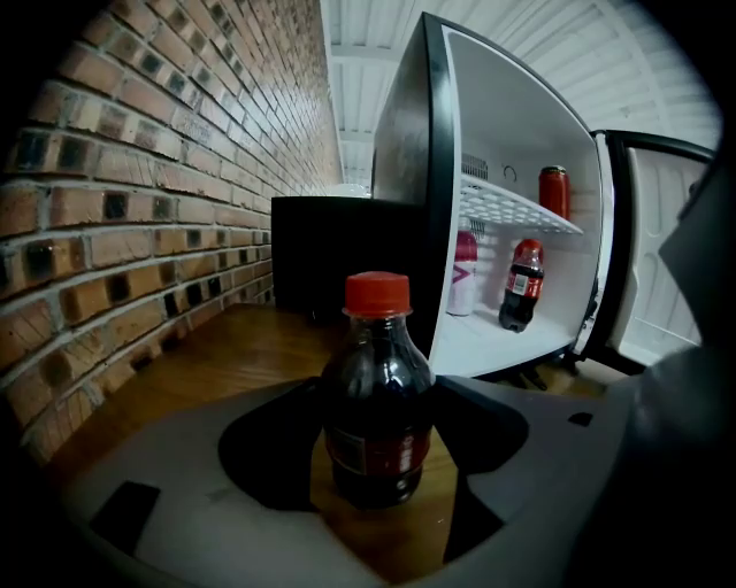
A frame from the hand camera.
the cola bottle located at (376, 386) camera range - 76 mm
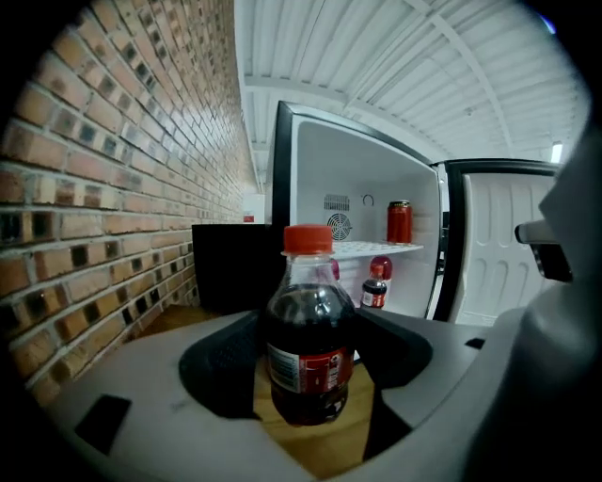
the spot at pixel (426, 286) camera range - 298 mm
